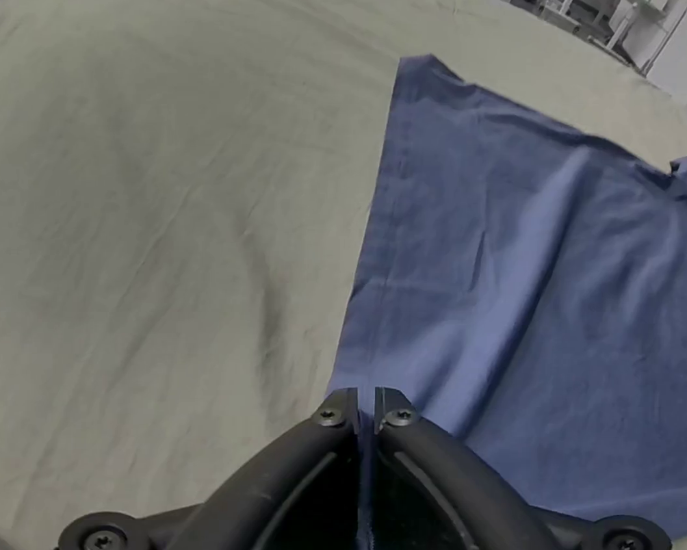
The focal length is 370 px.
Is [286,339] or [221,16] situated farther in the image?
[221,16]

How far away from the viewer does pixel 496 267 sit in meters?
0.246

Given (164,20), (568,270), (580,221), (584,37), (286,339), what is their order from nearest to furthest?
(286,339), (568,270), (580,221), (164,20), (584,37)

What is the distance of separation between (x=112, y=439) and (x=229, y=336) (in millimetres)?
83

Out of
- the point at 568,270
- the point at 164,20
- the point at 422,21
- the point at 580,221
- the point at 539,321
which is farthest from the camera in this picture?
the point at 422,21

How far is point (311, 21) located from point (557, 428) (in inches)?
19.60

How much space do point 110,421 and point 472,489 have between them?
170 mm

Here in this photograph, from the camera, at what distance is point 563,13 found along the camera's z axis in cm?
270.1

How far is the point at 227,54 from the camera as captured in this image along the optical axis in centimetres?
32.5

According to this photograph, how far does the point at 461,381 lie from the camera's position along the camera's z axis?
0.195 m

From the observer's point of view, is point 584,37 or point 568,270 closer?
point 568,270

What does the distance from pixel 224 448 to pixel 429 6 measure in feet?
2.280

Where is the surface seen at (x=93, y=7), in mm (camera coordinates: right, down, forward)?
(-366, -361, 351)

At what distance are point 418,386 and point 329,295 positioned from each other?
0.236 ft

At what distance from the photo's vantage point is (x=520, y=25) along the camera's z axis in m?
0.608

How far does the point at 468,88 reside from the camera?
1.194ft

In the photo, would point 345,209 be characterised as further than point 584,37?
No

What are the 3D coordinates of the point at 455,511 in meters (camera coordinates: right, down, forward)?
(0.021, 0.047, 0.061)

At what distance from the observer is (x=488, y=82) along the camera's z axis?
404 mm

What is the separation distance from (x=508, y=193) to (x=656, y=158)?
41.4 centimetres

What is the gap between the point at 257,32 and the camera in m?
0.359

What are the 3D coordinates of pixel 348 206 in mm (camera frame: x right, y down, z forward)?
(3, -47, 251)

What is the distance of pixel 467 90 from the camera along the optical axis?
363 millimetres
